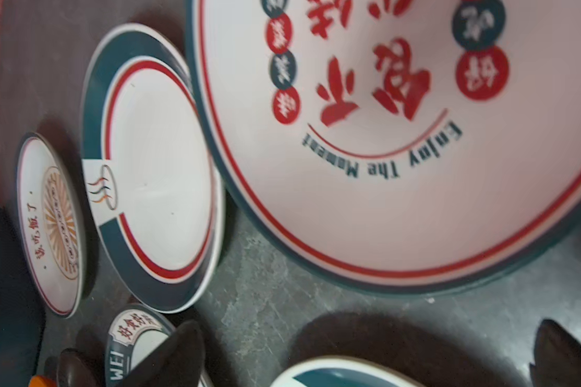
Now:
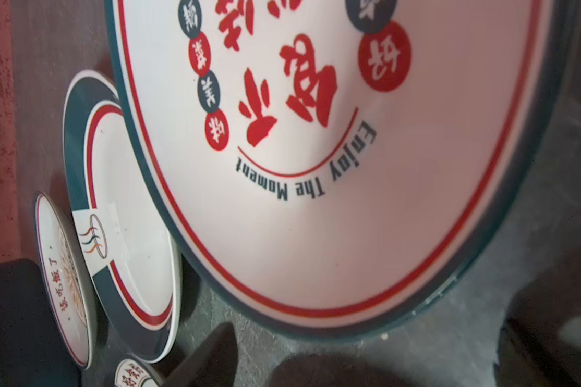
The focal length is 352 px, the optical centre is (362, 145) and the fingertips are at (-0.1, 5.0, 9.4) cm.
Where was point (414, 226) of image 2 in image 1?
[491, 210]
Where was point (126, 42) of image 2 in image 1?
[200, 7]
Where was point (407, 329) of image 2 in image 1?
[455, 296]
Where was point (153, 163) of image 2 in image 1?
[211, 126]
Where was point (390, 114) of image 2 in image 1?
[480, 120]
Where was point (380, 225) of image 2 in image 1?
[455, 206]
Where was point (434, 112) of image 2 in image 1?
[526, 122]
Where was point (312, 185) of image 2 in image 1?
[387, 167]
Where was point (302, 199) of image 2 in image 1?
[373, 178]
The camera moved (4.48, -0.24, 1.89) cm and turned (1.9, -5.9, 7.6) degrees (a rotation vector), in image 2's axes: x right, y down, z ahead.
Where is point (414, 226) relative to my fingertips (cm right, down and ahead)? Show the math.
Match in image 1: (491, 210)
Lens distortion: small
With the camera's turn undone = (491, 210) rotated by (-1.9, 5.9, -7.6) degrees = (544, 204)
Disparity in x = 544 − 414 = 130 px
Pixels from centre = 544 − 362 = 182 px
Depth = (focal length × move right − pixels from centre × move ahead) / disparity = (352 × 4.48 − 182 × 1.89) / 130 = (1576.96 − 343.98) / 130 = 1232.98 / 130 = 9.5 cm
Right of the camera = (x − centre x) × depth / focal length = (414 − 362) × 9.5 / 352 = 1.4 cm
Down from the camera = (y − centre y) × depth / focal length = (226 − 145) × 9.5 / 352 = 2.2 cm
Offset = (right, down, depth) − fingertips = (1.4, 2.2, 9.5) − (-0.1, 5.0, 9.4) = (1.5, -2.8, 0.1) cm
If I closed now, would that point be between the fingertips? no
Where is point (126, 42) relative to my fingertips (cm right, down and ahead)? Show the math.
Match in image 1: (200, 7)
Lens distortion: small
With the camera's turn undone = (200, 7) rotated by (-1.9, 5.9, -7.6) degrees = (229, 45)
Disparity in x = 229 − 126 = 103 px
Pixels from centre = 229 − 362 = -133 px
Depth = (focal length × move right − pixels from centre × move ahead) / disparity = (352 × 4.48 − (-133) × 1.89) / 103 = (1576.96 − (-251.37)) / 103 = 1828.33 / 103 = 17.8 cm
Right of the camera ≈ -11.9 cm
Down from the camera ≈ -4.9 cm
Offset = (right, down, depth) − fingertips = (-11.9, -4.9, 17.8) − (-0.1, 5.0, 9.4) = (-11.8, -9.9, 8.4) cm
If I closed now, would that point be between the fingertips? no
